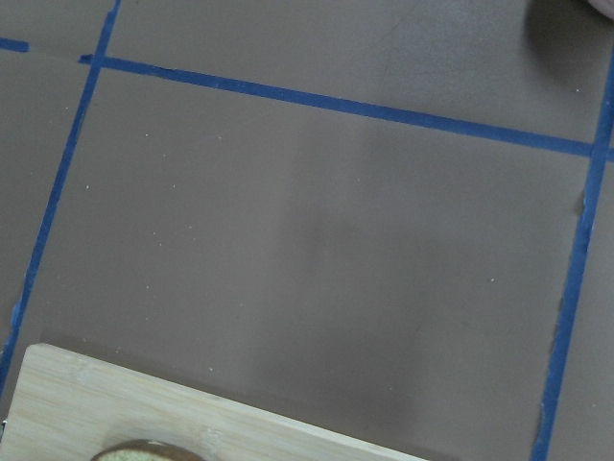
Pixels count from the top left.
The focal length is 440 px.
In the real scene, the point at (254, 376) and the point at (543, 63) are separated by 312 millimetres, point to point.
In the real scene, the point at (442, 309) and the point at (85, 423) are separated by 277 millimetres, point to point.
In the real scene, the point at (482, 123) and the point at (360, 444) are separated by 243 millimetres, point to point.
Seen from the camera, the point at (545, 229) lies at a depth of 309 millimetres.
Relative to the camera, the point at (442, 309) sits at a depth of 314 millimetres.
